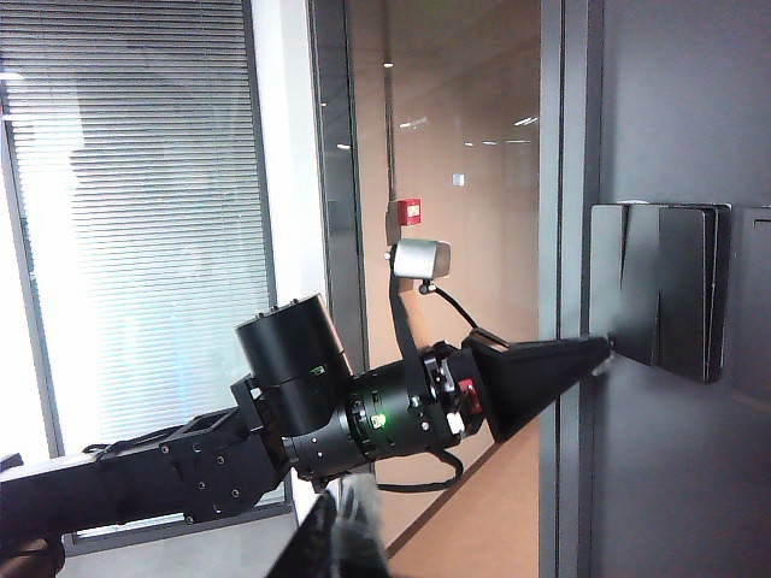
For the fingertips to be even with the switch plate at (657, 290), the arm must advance 186 mm.
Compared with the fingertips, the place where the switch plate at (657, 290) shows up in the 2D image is higher.
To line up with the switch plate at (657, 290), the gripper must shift right.
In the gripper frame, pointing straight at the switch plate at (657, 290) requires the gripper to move down.
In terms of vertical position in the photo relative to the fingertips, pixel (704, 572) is further down.
